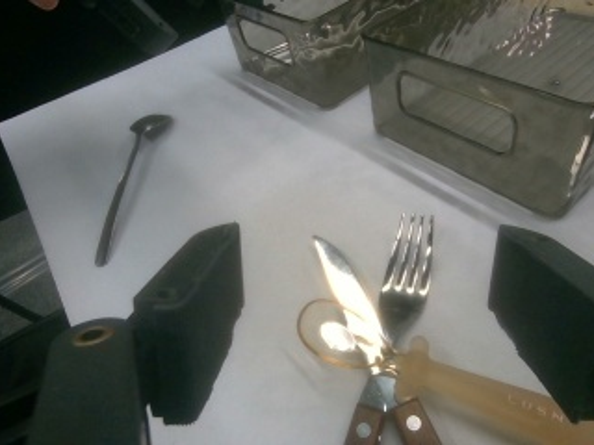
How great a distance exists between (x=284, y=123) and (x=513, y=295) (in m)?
0.286

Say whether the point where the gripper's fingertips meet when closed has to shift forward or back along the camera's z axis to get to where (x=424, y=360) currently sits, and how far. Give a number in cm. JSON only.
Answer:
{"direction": "forward", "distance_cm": 5.8}

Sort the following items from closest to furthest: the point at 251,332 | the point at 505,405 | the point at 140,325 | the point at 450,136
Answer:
the point at 140,325
the point at 505,405
the point at 251,332
the point at 450,136

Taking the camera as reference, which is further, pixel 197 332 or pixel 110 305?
pixel 110 305

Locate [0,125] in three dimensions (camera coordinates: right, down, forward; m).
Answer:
(-0.320, -0.106, 0.463)

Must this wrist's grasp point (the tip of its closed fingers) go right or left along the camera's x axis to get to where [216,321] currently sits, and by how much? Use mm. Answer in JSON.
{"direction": "left", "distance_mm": 34}

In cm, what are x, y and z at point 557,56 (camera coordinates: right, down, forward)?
(22.1, -14.1, 32.4)

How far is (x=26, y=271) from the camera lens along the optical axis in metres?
1.295

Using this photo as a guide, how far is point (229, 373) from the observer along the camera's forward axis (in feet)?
0.669

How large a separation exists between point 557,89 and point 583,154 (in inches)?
5.59

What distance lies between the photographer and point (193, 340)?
0.072 m

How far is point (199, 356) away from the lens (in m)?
0.074

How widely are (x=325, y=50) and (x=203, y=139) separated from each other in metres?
0.128

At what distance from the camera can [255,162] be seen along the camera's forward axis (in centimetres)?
31.9

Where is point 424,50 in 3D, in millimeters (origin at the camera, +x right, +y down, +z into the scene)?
(97, -132, 301)

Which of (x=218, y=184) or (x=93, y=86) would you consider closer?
(x=218, y=184)

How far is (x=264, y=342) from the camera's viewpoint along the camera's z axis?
0.694 ft

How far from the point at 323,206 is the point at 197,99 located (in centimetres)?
21.4

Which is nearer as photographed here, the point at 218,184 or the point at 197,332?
the point at 197,332

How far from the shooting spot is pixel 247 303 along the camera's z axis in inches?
9.10

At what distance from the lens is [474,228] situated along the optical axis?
22.9 cm

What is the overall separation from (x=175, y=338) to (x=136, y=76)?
47.9cm

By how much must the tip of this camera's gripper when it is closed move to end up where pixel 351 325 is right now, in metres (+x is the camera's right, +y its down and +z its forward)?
(0.010, 0.045, 0.091)

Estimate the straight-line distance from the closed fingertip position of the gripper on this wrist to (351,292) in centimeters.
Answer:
11.1

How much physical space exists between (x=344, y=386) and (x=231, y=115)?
27.0cm

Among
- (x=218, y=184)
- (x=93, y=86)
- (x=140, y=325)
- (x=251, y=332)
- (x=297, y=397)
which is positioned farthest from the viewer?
(x=93, y=86)

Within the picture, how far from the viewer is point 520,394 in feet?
0.493
